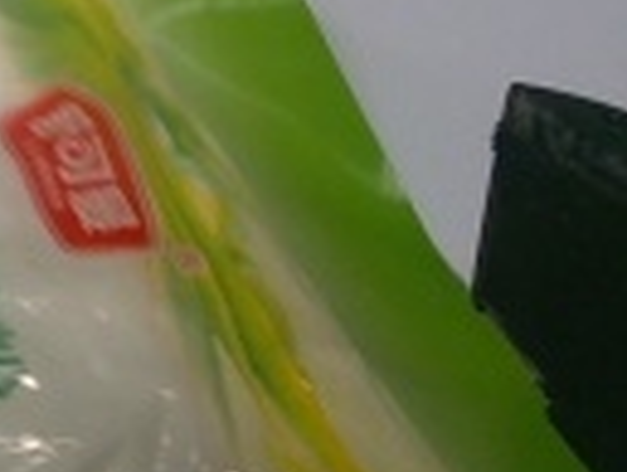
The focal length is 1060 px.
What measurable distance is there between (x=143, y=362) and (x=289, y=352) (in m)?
0.025

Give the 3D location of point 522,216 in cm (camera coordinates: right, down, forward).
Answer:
(1.7, -0.2, 10.0)

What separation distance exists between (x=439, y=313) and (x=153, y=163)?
5.5cm

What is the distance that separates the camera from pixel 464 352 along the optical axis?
190mm

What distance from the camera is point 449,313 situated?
193 millimetres

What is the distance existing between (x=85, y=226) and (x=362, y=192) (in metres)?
0.058

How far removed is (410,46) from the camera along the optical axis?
22.9 cm

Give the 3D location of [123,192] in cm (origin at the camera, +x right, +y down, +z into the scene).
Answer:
(-3.1, -0.7, 17.2)

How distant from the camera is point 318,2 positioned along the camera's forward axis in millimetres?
232

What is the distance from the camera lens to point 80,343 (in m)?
0.148

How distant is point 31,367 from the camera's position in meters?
0.144

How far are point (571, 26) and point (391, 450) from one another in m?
0.110

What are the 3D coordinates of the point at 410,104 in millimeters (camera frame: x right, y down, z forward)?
(18, -27, 221)

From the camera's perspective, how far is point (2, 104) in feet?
0.591

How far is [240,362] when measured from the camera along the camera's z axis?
0.523 feet

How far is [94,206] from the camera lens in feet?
0.550

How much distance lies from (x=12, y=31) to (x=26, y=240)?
2.11 inches

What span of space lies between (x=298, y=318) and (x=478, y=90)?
76 millimetres
